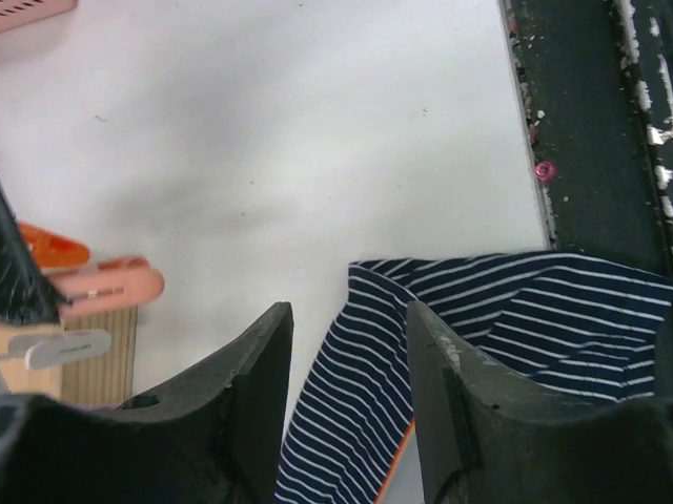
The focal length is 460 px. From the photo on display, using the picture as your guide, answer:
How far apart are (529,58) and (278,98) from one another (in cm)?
14.3

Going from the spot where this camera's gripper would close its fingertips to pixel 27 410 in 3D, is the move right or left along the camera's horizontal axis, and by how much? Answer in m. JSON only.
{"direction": "left", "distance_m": 0.028}

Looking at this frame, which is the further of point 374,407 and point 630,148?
point 374,407

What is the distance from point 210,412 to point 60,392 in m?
0.300

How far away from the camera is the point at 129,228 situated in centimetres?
35.0

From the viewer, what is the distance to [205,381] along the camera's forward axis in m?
0.085

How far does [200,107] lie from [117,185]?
0.336 feet

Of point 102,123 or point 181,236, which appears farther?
point 102,123

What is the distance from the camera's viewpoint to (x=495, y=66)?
20.9 cm

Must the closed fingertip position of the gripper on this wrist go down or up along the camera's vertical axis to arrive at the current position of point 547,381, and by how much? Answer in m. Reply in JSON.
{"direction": "down", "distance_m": 0.037}

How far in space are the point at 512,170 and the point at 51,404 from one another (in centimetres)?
20.5

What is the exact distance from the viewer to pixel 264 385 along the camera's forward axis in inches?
3.56

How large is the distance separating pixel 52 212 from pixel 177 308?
177 mm

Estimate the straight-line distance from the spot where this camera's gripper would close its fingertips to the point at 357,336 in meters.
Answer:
0.078

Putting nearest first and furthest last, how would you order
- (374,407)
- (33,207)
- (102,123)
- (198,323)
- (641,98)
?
(641,98)
(374,407)
(198,323)
(102,123)
(33,207)

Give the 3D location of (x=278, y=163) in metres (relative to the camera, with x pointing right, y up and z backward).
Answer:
(-0.035, 0.053, -0.276)

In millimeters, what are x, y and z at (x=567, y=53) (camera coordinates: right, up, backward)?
(102, 88, -195)

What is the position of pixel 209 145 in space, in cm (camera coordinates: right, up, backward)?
(-8.4, 7.1, -30.6)

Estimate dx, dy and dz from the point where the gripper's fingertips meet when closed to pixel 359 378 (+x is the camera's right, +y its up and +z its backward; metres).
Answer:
(0.007, -0.044, -0.075)

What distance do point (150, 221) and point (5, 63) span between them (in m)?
0.265

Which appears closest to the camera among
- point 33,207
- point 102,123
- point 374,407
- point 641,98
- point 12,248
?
point 12,248

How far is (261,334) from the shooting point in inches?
4.37

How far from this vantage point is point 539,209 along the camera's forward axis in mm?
200

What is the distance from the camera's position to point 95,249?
1.227 feet

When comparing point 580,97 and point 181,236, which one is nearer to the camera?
point 580,97

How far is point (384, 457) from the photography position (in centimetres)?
21.4

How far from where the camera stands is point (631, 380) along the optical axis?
0.596 feet
